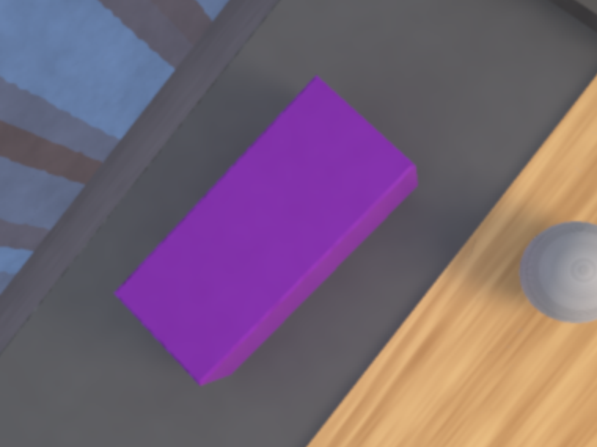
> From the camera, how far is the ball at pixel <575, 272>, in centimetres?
30.7 centimetres
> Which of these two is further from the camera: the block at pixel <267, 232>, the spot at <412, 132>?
the spot at <412, 132>
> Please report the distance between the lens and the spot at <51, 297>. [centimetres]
39.2 centimetres
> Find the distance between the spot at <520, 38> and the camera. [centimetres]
36.5 centimetres
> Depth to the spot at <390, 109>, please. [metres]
0.372 metres
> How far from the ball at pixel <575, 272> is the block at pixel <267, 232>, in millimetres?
123 millimetres
